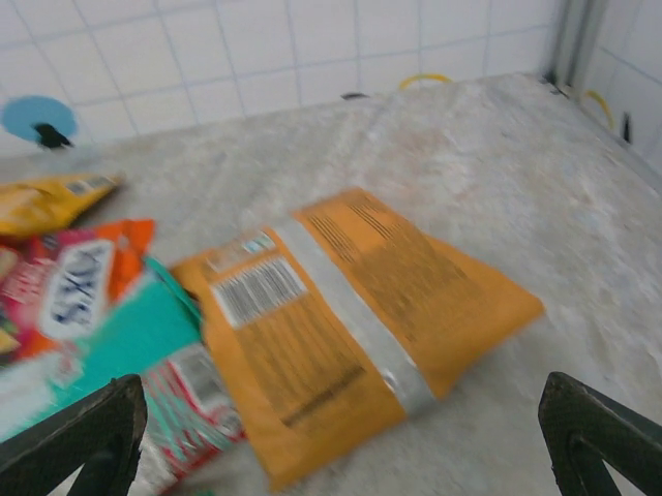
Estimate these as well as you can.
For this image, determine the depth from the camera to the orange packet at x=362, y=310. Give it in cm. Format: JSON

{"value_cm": 21.2}

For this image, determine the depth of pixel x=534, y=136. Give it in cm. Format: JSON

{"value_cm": 36.6}

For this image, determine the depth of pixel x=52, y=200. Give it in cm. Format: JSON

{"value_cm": 33.4}

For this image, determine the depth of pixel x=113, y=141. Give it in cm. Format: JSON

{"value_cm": 48.0}

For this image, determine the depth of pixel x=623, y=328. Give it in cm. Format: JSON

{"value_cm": 22.4}

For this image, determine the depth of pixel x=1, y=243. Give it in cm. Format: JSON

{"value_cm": 29.9}

